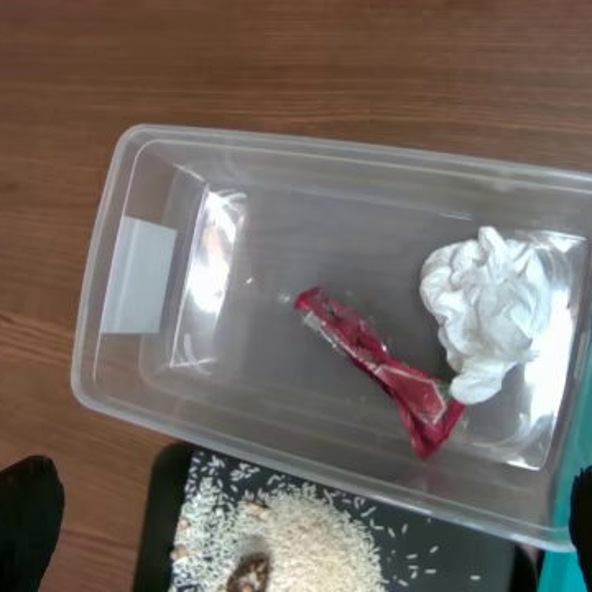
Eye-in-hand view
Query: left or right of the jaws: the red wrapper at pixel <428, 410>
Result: In the photo, the red wrapper at pixel <428, 410> is found to the right of the gripper.
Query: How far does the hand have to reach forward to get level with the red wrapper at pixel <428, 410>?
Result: The gripper's remaining advance to be level with the red wrapper at pixel <428, 410> is 8.4in.
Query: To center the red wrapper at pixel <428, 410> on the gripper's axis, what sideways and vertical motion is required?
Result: To line the gripper up with the red wrapper at pixel <428, 410> in its own frame, it should move 2.8in right and 5.9in down.
